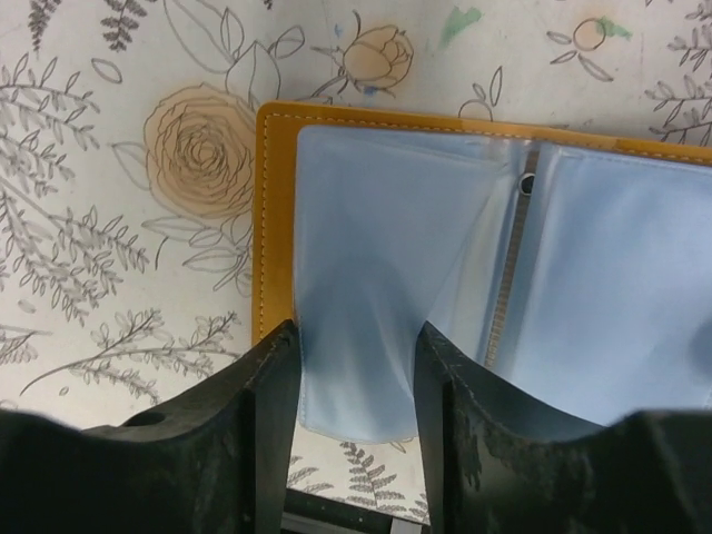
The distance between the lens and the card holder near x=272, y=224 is 14.7cm.
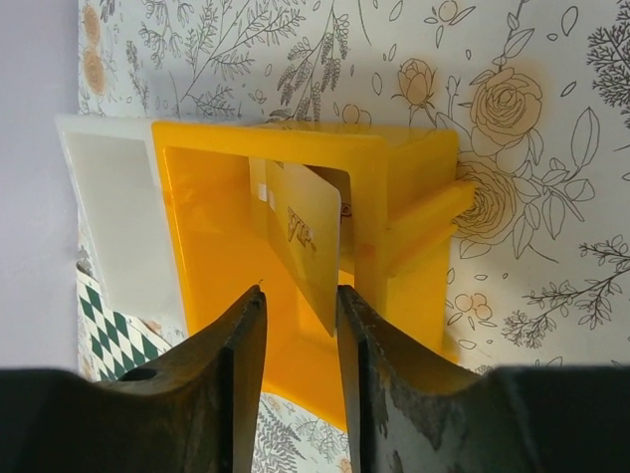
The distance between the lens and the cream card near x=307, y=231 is 15.9cm.
